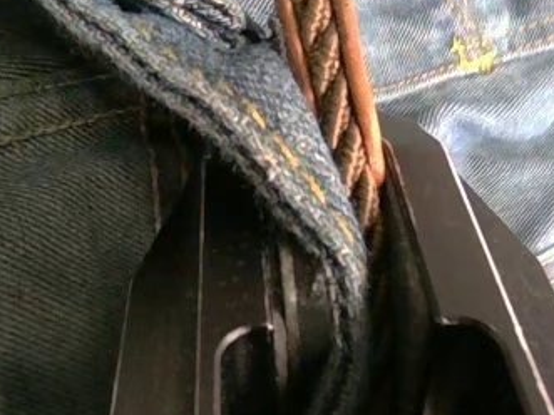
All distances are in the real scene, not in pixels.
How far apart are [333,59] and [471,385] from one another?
3.6 cm

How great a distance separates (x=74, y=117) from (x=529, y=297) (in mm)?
74

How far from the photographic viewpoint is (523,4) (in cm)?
20.3

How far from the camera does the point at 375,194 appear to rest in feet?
0.239

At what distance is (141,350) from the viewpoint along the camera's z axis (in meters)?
0.061

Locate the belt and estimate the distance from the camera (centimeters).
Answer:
(323, 30), 7.2 centimeters

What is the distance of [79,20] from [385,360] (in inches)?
1.96

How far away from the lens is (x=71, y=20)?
0.072 meters

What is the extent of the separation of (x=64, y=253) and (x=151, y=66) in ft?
0.140

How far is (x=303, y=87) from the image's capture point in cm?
7.3

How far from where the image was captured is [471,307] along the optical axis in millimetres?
62

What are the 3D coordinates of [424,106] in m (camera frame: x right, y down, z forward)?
(0.037, -0.026, 0.165)

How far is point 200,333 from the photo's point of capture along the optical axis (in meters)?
0.061

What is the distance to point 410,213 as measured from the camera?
0.069 meters

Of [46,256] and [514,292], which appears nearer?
[514,292]

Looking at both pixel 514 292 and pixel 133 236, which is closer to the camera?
pixel 514 292

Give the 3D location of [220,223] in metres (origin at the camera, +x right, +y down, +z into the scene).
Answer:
(-0.006, 0.002, 0.072)

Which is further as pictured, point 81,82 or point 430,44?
point 430,44
